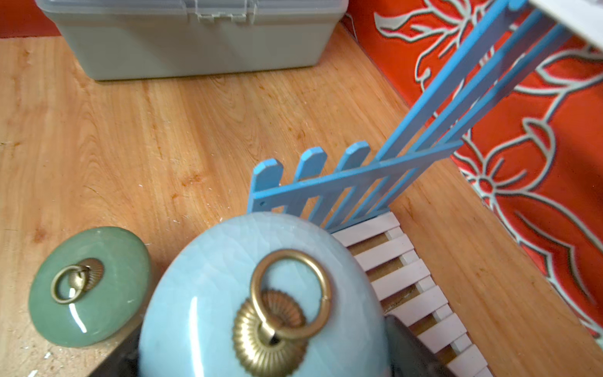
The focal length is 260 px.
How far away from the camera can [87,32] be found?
0.968 feet

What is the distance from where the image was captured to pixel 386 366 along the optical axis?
0.284ft

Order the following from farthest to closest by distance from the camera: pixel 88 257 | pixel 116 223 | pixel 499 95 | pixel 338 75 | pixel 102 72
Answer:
1. pixel 338 75
2. pixel 102 72
3. pixel 116 223
4. pixel 499 95
5. pixel 88 257

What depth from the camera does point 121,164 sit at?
0.312m

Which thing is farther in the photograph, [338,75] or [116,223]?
[338,75]

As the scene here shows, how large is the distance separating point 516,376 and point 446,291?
0.317ft

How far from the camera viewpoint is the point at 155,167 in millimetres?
323

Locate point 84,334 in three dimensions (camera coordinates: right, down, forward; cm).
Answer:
(-14.6, 9.1, 15.7)

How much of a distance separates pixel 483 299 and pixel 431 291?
8.5 cm

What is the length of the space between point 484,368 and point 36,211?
51.4 centimetres

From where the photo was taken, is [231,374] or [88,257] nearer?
[231,374]

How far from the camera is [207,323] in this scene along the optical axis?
0.221 feet

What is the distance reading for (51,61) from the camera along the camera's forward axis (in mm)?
359

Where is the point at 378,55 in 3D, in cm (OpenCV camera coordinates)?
(16.9, -28.2, 60.6)

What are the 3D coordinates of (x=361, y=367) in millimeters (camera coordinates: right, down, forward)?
(17, 48, 78)

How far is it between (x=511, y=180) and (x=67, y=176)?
2.098 ft

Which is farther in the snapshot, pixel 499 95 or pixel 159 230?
pixel 159 230

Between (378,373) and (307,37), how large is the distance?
475mm

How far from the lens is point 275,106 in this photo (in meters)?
0.439

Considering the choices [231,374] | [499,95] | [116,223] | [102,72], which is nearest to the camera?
[231,374]

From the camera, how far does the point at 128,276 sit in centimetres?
17.9

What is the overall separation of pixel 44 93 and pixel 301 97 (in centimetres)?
39.8

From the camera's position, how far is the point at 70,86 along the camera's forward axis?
1.135 ft
